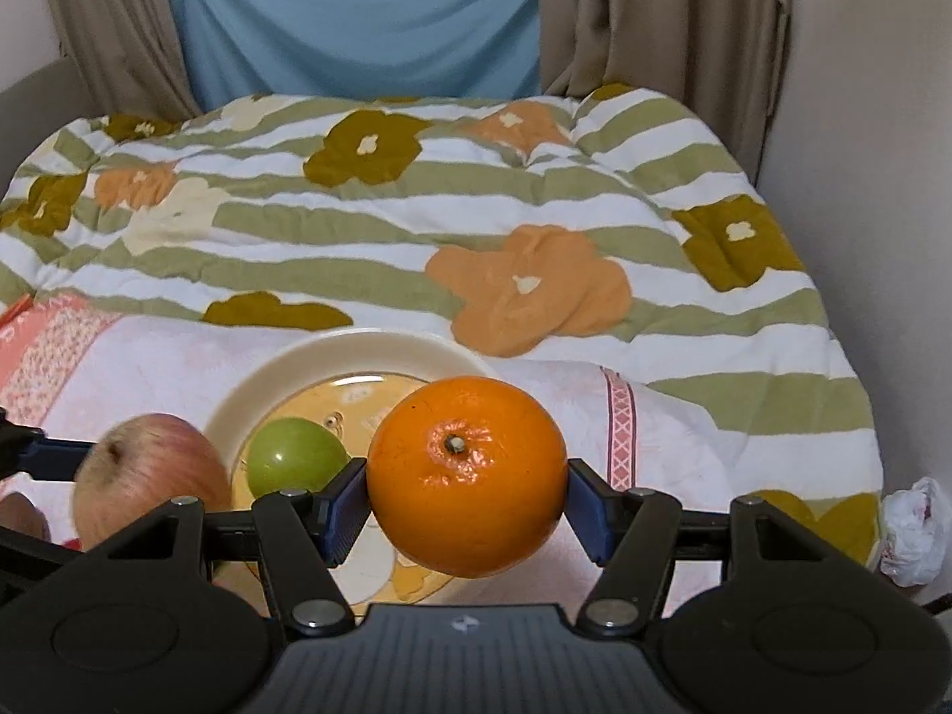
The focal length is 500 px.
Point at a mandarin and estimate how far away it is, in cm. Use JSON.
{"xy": [468, 459], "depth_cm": 11.7}
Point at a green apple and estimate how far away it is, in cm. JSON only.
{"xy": [290, 453], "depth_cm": 23.7}
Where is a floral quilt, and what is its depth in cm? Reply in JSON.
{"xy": [598, 229], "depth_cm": 69.9}
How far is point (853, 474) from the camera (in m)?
0.41
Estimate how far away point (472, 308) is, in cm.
63.8
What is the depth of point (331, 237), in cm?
75.4
